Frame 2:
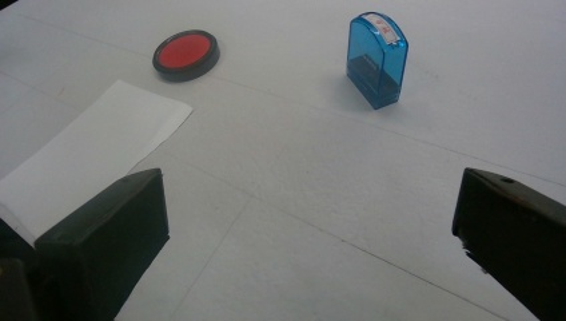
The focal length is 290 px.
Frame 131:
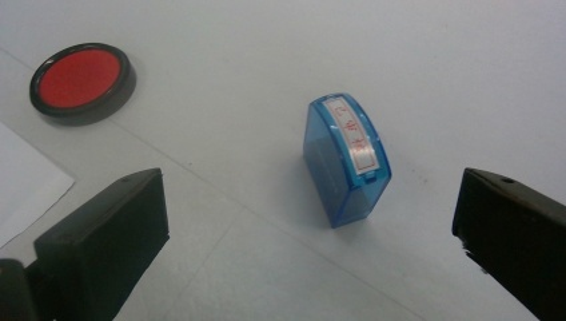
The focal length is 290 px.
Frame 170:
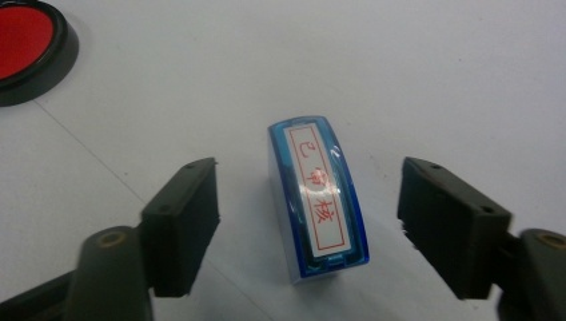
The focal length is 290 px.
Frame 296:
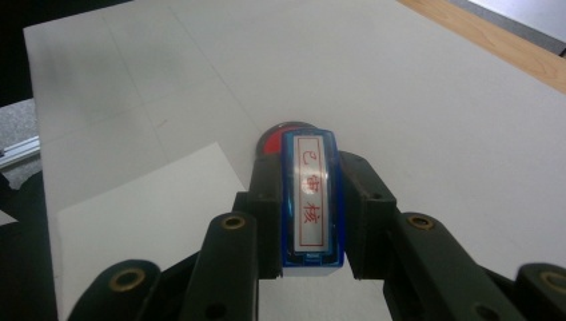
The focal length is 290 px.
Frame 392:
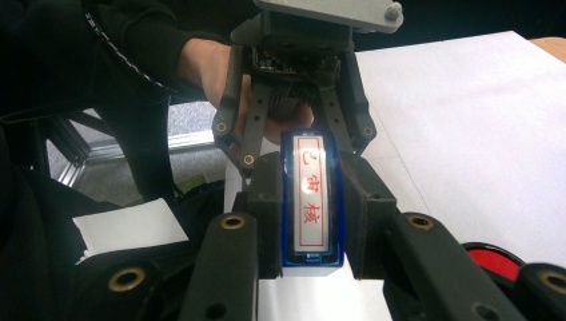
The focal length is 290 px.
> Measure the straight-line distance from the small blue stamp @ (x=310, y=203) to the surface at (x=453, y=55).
49.0 cm
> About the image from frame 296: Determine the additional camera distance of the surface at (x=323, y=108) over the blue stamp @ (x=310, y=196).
22.0 cm
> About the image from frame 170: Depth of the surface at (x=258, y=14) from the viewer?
18.2 cm
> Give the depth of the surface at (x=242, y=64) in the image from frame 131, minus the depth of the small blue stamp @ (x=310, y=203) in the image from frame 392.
13.1 cm
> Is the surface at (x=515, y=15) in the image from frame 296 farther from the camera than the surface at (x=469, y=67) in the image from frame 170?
yes
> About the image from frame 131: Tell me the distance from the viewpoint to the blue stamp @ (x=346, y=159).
11.6 cm
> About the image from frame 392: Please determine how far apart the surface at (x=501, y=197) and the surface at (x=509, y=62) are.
27.0 cm
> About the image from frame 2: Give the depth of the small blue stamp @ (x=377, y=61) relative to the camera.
20.0 cm
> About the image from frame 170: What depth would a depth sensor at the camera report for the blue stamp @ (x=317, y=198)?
7.7 cm
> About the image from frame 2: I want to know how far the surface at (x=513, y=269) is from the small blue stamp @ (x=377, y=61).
16.1 cm
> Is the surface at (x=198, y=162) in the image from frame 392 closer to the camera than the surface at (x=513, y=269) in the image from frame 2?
no
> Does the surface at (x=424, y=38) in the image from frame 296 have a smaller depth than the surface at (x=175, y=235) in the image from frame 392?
no
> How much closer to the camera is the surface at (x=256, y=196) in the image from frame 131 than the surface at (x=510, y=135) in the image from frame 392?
16.3 cm
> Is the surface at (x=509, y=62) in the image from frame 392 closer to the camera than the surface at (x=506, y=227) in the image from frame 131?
no
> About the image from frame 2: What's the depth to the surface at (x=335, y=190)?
19.7 cm
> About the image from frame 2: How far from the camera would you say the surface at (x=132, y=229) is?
7.1 cm
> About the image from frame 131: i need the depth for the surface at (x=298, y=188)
17.0 cm
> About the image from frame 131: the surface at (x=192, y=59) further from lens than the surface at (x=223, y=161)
yes
